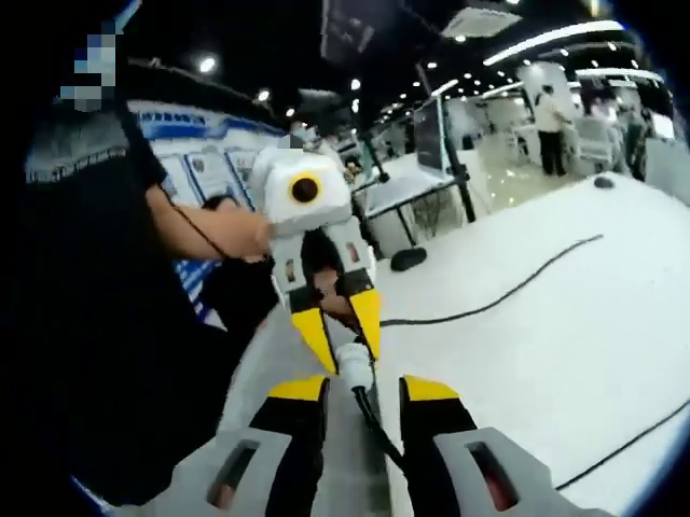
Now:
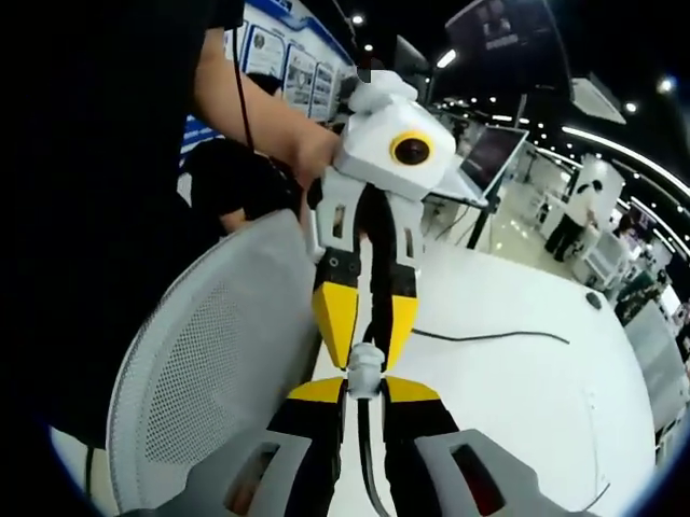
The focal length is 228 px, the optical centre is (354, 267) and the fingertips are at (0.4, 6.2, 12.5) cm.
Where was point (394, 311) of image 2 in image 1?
[355, 310]
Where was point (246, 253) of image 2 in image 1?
[272, 346]
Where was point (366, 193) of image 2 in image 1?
[306, 239]
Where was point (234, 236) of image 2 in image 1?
[255, 335]
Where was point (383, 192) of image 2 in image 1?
[320, 229]
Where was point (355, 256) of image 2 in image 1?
[309, 287]
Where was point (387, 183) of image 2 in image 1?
[313, 222]
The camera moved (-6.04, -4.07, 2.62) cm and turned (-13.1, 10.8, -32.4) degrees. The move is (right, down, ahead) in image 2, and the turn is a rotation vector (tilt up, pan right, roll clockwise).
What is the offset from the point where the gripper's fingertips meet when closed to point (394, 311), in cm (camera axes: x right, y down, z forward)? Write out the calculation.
Match in image 1: (355, 310)
Lens distortion: small
With the camera's turn undone = (355, 310) rotated by (13.1, -10.8, 32.4) degrees = (305, 242)
Shift in x = 305 - 394 = -89 px
Pixels from centre = 305 - 354 = -49 px
Depth = (focal length * move right - pixels from centre * move ahead) / shift = (228 * (-6.04) - (-49) * 2.62) / (-89) = (-1377.12 - (-128.38)) / (-89) = -1248.74 / (-89) = 14.0 cm
Right of the camera = (x - centre x) * depth / focal length = (394 - 354) * 14.0 / 228 = 2.5 cm
Down from the camera = (y - centre y) * depth / focal length = (311 - 267) * 14.0 / 228 = 2.7 cm
Offset = (right, down, depth) - fingertips = (2.5, 2.7, 14.0) - (0.4, 6.2, 12.5) = (2.1, -3.5, 1.5) cm
Between the fingers? no
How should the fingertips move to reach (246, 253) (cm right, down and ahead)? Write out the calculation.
Match in image 1: (272, 346)
Lens distortion: small
With the camera's turn undone = (272, 346) rotated by (13.1, -10.8, 32.4) degrees = (206, 227)
Shift in x = 206 - 246 = -40 px
Pixels from centre = 206 - 354 = -148 px
Depth = (focal length * move right - pixels from centre * move ahead) / shift = (228 * (-6.04) - (-148) * 2.62) / (-40) = (-1377.12 - (-387.76)) / (-40) = -989.36 / (-40) = 24.7 cm
Right of the camera: about -12.7 cm
Down from the camera: about -1.6 cm
Offset = (right, down, depth) - fingertips = (-12.7, -1.6, 24.7) - (0.4, 6.2, 12.5) = (-13.1, -7.8, 12.2) cm
Between the fingers? no
